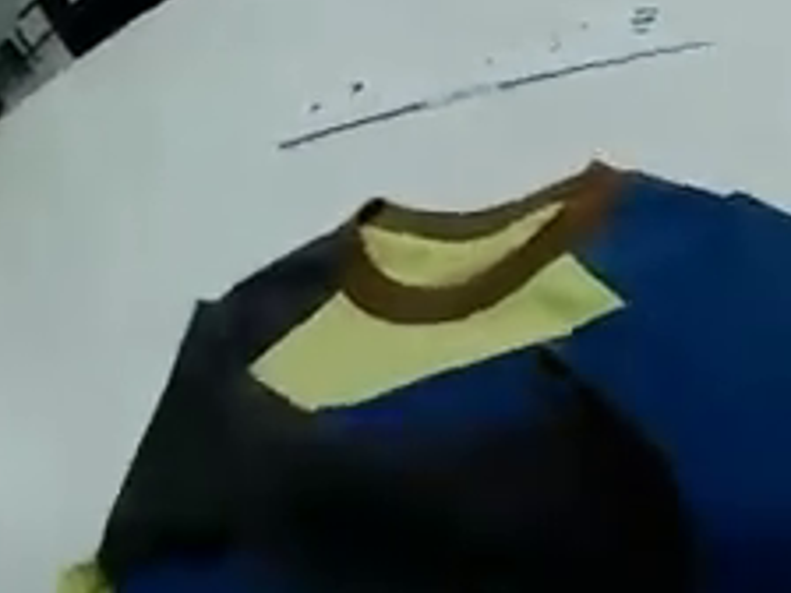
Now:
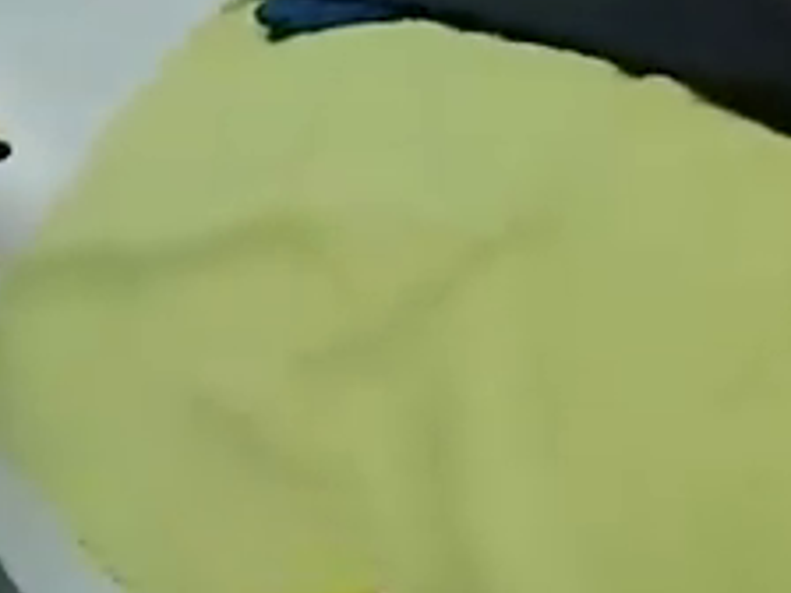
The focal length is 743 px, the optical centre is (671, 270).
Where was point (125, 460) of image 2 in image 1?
out of view
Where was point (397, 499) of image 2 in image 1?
out of view
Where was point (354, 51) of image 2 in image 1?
out of view
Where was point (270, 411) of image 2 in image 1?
out of view
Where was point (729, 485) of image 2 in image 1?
out of view
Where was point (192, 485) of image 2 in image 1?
out of view
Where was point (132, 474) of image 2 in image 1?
out of view
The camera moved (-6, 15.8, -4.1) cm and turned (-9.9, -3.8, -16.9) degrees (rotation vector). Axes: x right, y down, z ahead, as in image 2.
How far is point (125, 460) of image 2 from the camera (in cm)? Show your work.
Same point in image 1: out of view, so can't triangulate
Depth ≈ 17.3 cm
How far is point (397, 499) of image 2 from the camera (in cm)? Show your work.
Same point in image 1: out of view, so can't triangulate
Depth ≈ 15.6 cm
